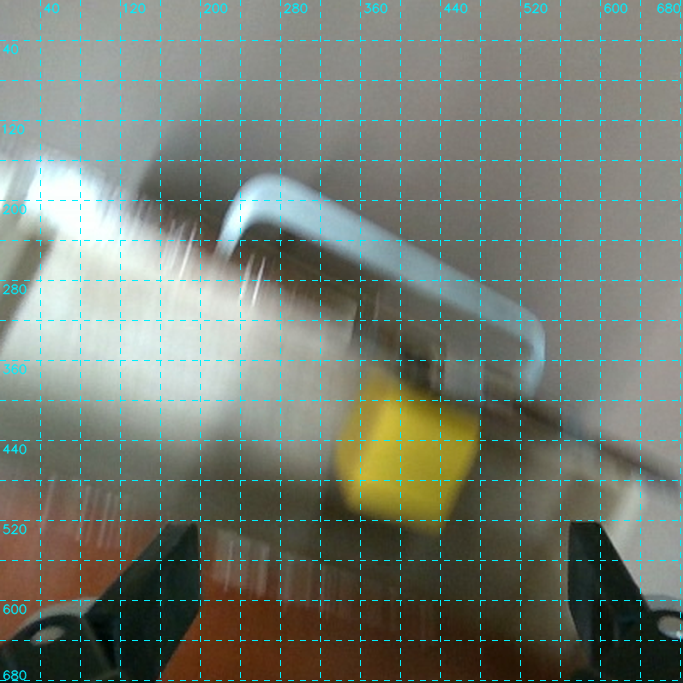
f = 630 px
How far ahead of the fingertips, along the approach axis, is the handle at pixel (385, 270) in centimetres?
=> 28.3
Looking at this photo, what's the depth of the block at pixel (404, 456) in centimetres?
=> 29.5
